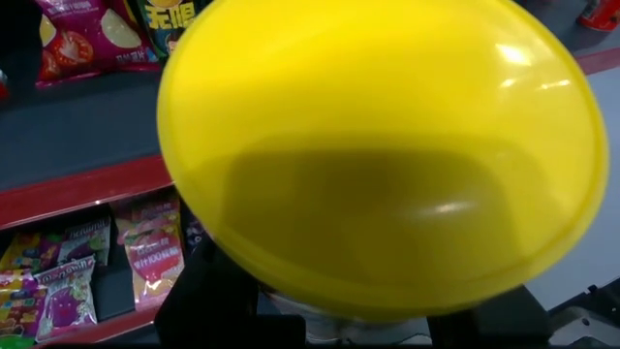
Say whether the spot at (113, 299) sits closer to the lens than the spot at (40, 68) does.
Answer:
No
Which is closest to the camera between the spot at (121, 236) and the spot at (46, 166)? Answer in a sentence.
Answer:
The spot at (46, 166) is nearer the lens.
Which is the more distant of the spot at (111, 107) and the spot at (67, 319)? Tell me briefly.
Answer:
Probably the spot at (67, 319).
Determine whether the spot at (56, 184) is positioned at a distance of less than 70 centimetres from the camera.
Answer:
Yes
